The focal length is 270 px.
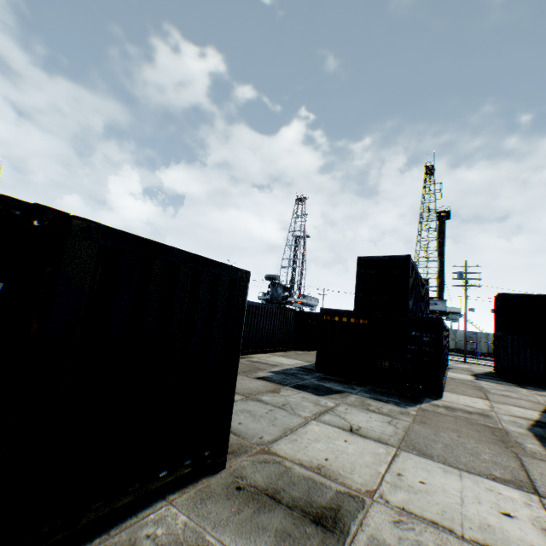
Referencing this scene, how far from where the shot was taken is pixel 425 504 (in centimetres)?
379

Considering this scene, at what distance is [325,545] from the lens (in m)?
2.89

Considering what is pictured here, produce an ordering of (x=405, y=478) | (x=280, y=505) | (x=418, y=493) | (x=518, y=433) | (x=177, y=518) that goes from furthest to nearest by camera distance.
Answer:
(x=518, y=433) > (x=405, y=478) > (x=418, y=493) > (x=280, y=505) > (x=177, y=518)

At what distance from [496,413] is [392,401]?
349 centimetres

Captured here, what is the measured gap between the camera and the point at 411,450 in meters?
5.48

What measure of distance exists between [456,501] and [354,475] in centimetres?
142

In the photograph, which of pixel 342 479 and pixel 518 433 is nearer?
pixel 342 479

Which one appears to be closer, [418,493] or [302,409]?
[418,493]

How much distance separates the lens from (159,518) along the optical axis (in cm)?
300

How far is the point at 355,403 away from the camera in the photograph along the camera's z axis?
824 cm

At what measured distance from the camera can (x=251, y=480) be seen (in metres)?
3.87

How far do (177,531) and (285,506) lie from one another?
51.6 inches

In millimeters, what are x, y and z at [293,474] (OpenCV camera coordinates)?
(304, 3054, 4133)

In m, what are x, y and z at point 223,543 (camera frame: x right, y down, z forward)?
(-0.51, 2.75, 2.78)

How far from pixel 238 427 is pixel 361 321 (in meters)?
8.44

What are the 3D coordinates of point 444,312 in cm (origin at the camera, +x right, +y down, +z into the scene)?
(2847, 657, 4522)

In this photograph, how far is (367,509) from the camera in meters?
3.54

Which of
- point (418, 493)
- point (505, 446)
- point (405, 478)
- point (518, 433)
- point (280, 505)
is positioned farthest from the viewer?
point (518, 433)

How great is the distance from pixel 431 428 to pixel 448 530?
4.04 metres

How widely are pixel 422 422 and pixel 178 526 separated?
264 inches

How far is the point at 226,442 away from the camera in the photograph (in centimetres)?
411

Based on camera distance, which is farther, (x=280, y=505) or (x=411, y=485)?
(x=411, y=485)

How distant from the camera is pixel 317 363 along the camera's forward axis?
13203 millimetres
